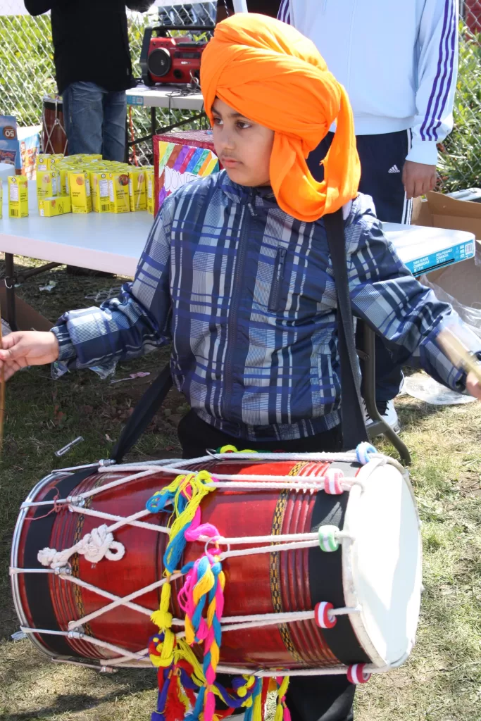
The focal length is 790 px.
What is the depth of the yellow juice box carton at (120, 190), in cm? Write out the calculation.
Opposite edges: (118, 172), (119, 213)
Real size ~ 17.7 cm
Size in pixels = sqrt((119 - 118)**2 + (213 - 172)**2) = 41 px
Distance from the camera = focal length * real size / size in pixels = 790 * 17.7 / 41 = 341.0 cm
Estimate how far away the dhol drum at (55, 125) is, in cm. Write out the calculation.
Opposite edges: (54, 97), (54, 154)
Real size ~ 37.8 cm
Size in pixels = 154 - 97 = 57 px
Distance from the camera = focal length * real size / size in pixels = 790 * 37.8 / 57 = 523.9 cm
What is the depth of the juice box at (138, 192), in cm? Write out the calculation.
Opposite edges: (136, 167), (138, 211)
Real size ~ 19.5 cm
Size in pixels = sqrt((138 - 136)**2 + (211 - 167)**2) = 44 px
Distance from the camera = focal length * real size / size in pixels = 790 * 19.5 / 44 = 350.1 cm
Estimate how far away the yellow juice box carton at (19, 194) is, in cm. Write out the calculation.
Opposite edges: (17, 175), (18, 218)
Real size ~ 18.0 cm
Size in pixels = sqrt((18 - 17)**2 + (218 - 175)**2) = 43 px
Distance from the camera = focal length * real size / size in pixels = 790 * 18.0 / 43 = 330.7 cm
